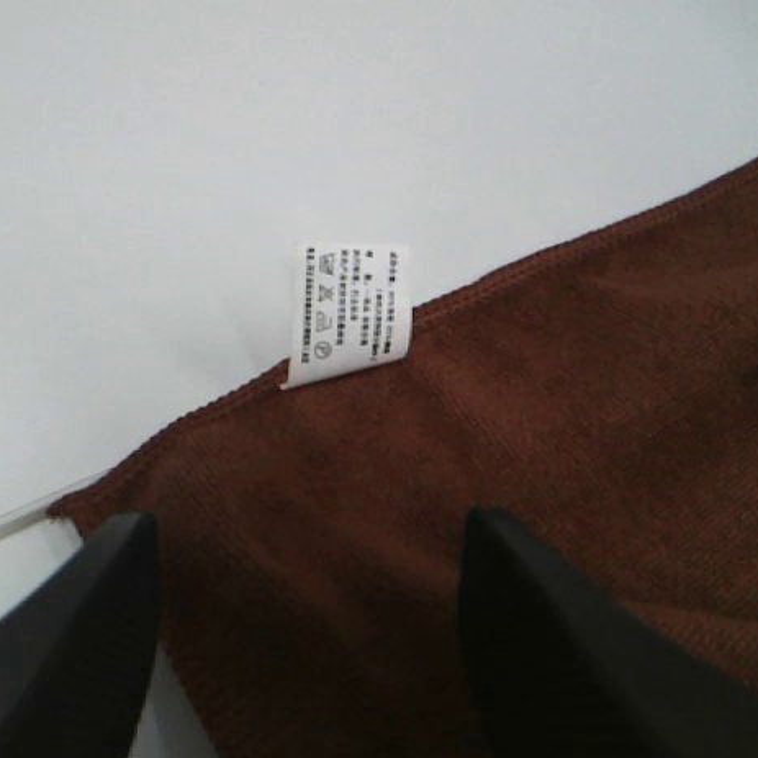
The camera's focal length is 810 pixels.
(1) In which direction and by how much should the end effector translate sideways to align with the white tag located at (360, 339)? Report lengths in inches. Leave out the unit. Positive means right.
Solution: +0.6
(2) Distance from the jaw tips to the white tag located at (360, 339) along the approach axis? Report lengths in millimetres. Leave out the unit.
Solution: 87
